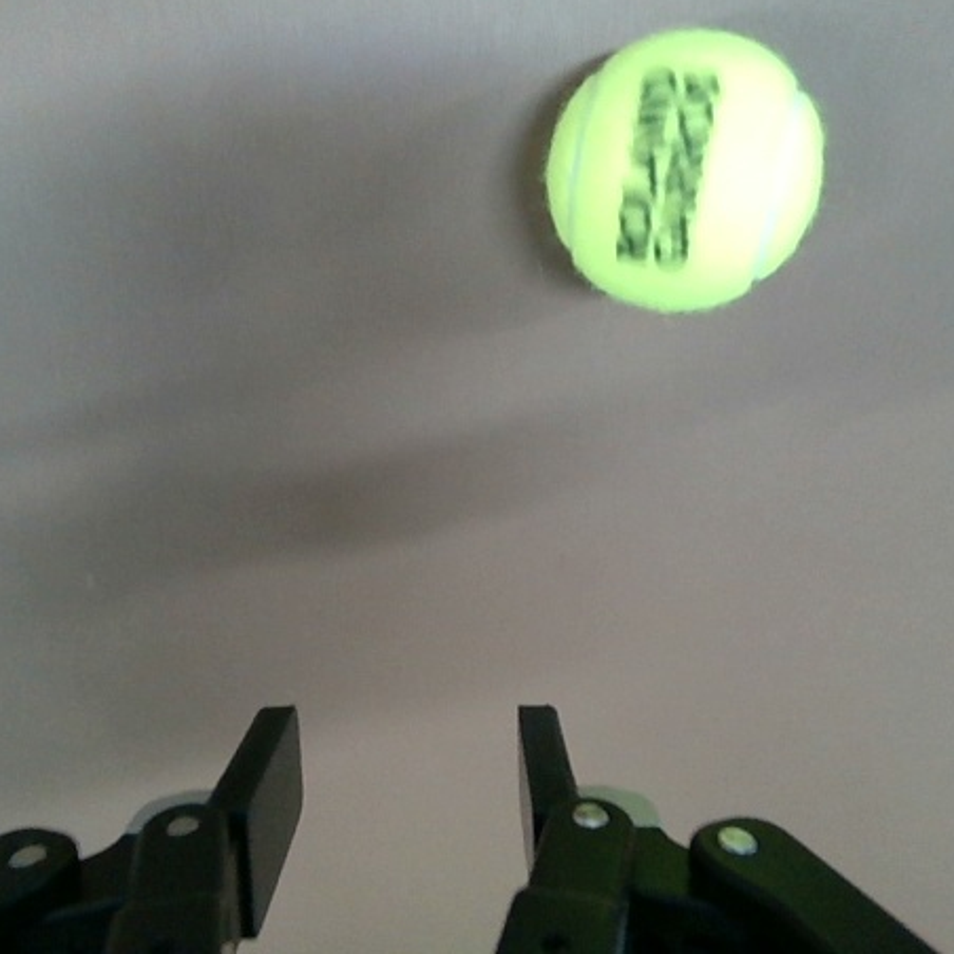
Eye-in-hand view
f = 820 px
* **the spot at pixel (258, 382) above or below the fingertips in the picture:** above
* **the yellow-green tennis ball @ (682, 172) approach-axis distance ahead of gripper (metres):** 0.028
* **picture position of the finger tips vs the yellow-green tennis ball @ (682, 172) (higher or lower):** lower
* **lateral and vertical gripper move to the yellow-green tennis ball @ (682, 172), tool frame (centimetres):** 6.0 right, 11.8 up
